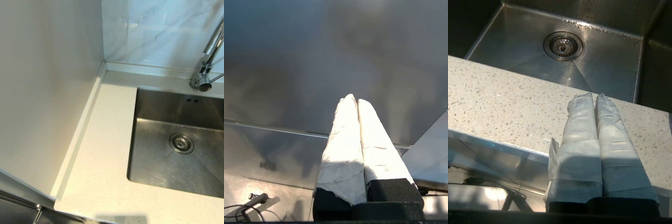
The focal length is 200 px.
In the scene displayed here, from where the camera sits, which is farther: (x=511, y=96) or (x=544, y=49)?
(x=544, y=49)

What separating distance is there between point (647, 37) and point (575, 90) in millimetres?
459

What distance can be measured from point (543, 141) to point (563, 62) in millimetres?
387

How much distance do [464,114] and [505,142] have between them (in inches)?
2.51

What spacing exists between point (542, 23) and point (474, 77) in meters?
0.45

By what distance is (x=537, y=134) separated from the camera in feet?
0.79

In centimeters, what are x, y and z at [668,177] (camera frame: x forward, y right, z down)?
(21.4, 12.1, 7.3)

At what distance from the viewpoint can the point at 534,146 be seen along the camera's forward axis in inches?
9.17

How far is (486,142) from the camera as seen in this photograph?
240 millimetres

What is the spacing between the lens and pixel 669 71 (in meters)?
0.37

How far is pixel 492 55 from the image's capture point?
1.907 ft

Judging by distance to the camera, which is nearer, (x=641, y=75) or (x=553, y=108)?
(x=553, y=108)

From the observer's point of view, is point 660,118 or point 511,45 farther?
point 511,45

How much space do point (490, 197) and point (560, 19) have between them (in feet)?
2.19

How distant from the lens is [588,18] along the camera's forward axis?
0.63m

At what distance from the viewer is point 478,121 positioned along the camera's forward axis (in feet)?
0.81

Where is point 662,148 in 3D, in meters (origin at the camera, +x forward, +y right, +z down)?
(0.230, 0.121, 0.043)

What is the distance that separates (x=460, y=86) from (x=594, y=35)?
18.93 inches

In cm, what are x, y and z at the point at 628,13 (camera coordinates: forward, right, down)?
(57.3, 20.0, -28.9)

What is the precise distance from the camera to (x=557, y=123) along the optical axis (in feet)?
0.81

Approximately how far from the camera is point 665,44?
0.44 m
